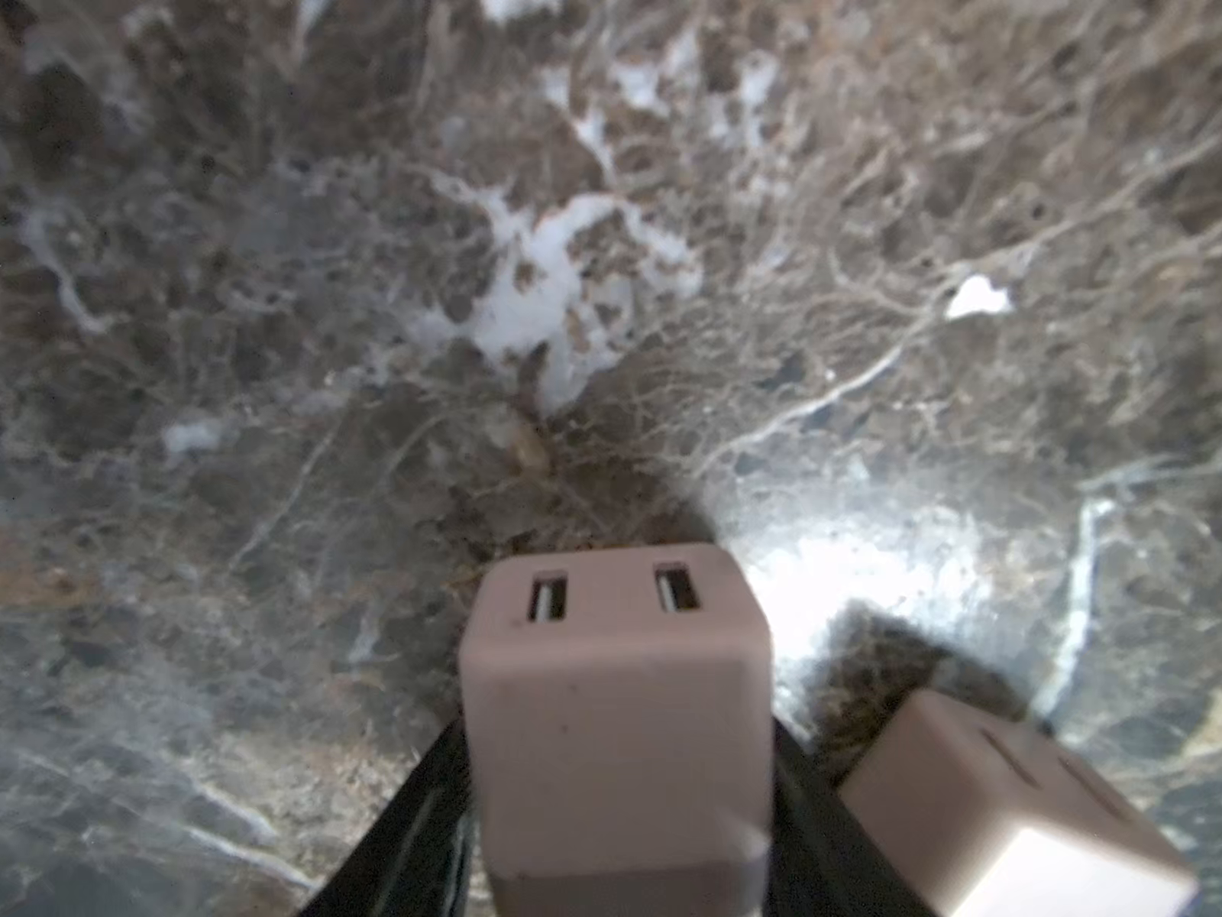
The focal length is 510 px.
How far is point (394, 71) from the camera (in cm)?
6.3
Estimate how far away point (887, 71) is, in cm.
6.6
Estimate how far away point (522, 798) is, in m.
0.065
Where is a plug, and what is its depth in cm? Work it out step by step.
Location: (614, 647)
Edges: (467, 732), (771, 730)
Apparent size = √((771 - 467)² + (732 - 730)²) = 304 px
Real size ≈ 3.9 cm
Depth = focal length × real size / apparent size = 510 × 3.9 / 304 = 6.5 cm
